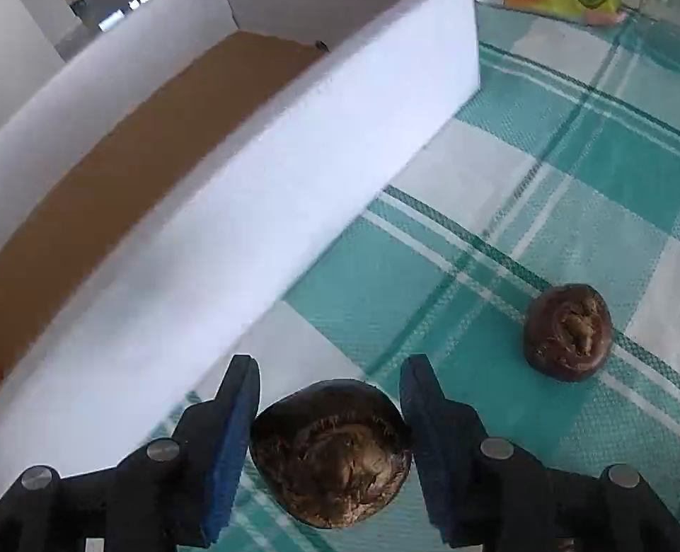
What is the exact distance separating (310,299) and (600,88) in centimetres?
26.6

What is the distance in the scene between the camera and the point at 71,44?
7.333 ft

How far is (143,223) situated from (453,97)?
217 millimetres

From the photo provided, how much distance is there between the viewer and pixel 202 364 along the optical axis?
240 mm

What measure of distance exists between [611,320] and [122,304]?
230 millimetres

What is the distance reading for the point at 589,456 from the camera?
0.166 meters

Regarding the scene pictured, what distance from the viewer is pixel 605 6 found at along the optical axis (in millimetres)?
283

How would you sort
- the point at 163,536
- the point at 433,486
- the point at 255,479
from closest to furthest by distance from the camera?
the point at 163,536 → the point at 433,486 → the point at 255,479

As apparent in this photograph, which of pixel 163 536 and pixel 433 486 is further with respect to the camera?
pixel 433 486

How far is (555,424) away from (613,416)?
30mm

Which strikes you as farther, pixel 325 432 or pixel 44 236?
pixel 44 236

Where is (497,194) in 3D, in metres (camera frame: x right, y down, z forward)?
(0.095, -0.048, 0.247)

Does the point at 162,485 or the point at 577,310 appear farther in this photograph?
the point at 577,310

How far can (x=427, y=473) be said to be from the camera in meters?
0.085

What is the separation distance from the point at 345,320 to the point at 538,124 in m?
0.187

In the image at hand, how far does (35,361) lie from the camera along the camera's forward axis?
0.165 meters

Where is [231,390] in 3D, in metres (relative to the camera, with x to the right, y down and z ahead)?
(-0.026, 0.028, 0.101)

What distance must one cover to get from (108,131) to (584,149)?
1.468 feet

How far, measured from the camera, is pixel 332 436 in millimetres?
98

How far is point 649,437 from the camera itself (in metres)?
0.159

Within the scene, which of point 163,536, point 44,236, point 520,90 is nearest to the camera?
point 163,536

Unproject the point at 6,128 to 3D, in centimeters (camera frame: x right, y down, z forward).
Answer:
(-32.6, -14.0, 31.5)

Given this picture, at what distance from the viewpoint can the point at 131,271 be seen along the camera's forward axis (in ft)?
0.583
